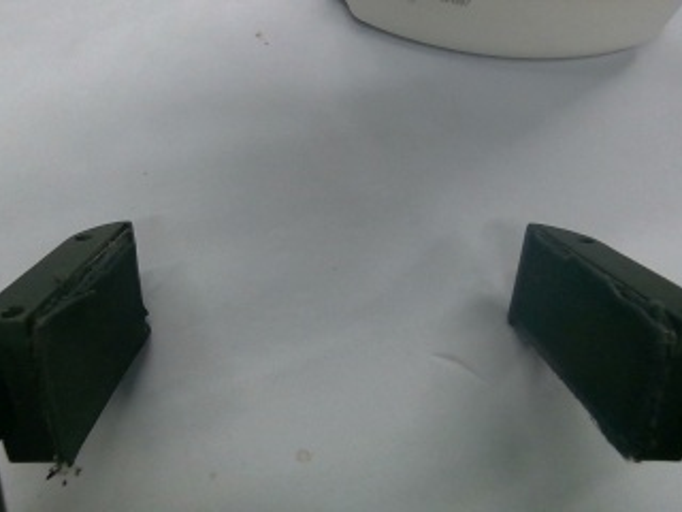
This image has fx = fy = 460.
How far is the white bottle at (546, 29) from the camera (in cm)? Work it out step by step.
True size ≈ 8.2 cm
Opposite edges: (382, 29), (661, 29)
Size in pixels = 661 − 382 = 279 px
Depth = focal length × true size / size in pixels = 460 × 8.2 / 279 = 13.5 cm
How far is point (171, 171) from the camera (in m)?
0.11
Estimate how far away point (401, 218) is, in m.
0.11
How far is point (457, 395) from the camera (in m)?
0.09
